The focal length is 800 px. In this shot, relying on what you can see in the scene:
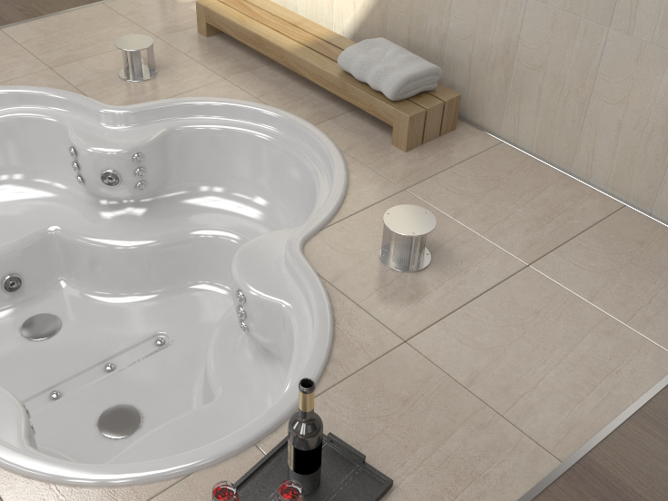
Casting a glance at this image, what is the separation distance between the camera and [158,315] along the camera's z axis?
9.96 feet

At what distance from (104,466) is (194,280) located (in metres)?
1.51

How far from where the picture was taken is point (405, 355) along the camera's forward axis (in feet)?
6.65

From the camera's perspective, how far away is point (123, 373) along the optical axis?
2.79 m

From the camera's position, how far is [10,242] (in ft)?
9.70

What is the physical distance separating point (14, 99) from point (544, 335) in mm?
2147

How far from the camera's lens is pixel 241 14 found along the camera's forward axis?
132 inches

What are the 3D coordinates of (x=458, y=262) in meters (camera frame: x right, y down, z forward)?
(0.36, 0.04, 2.33)

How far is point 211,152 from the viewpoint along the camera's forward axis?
3.08 metres

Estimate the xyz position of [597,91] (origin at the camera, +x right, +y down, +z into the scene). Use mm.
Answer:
(816, -492, 2547)

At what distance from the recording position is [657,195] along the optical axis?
8.29 ft

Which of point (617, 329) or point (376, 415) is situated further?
point (617, 329)

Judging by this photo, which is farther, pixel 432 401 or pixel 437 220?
pixel 437 220

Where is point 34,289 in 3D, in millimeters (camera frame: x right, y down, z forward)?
(-1158, 152, 3064)

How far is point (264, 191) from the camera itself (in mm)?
3109

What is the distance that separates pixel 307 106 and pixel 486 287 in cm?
115

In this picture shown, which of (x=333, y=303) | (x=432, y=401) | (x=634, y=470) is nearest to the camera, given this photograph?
(x=634, y=470)

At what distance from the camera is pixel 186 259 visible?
10.2 feet

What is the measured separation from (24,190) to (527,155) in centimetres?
193

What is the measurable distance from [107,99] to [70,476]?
1745 millimetres

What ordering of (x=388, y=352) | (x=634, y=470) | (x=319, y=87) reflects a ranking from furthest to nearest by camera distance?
(x=319, y=87)
(x=388, y=352)
(x=634, y=470)

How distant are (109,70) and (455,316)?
6.10ft

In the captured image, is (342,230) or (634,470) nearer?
(634,470)
